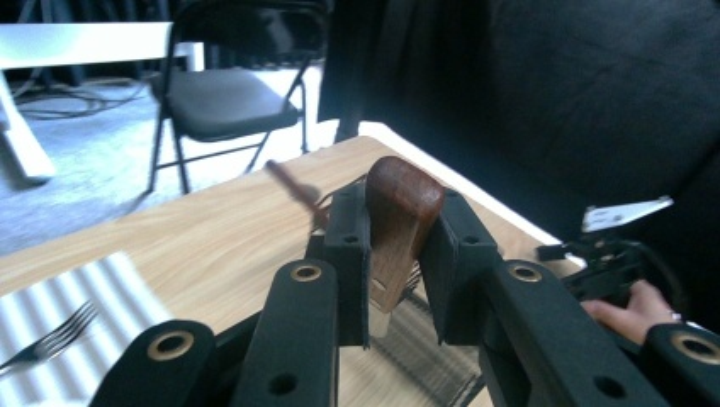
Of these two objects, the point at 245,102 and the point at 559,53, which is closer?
the point at 245,102

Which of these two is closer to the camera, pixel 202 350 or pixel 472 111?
pixel 202 350

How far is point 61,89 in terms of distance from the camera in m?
1.751

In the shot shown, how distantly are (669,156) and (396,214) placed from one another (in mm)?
1317

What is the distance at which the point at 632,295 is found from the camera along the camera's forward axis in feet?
1.400

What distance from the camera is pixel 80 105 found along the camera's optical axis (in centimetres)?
167.7

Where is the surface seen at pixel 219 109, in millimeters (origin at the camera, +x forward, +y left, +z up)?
(1040, 397, 268)

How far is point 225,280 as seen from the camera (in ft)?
1.354

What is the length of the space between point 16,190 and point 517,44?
5.784 ft

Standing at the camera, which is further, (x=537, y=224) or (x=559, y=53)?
(x=537, y=224)

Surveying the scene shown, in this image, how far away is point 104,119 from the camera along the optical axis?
1.633 meters

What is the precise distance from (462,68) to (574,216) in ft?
2.220

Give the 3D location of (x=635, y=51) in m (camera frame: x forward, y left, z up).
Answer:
(1.048, -0.791, 0.438)

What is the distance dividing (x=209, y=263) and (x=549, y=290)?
16.50 inches

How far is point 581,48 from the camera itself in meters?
1.136

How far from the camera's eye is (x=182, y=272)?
1.340 ft

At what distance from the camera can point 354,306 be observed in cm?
7.9

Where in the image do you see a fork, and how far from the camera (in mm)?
[46,340], 320 mm
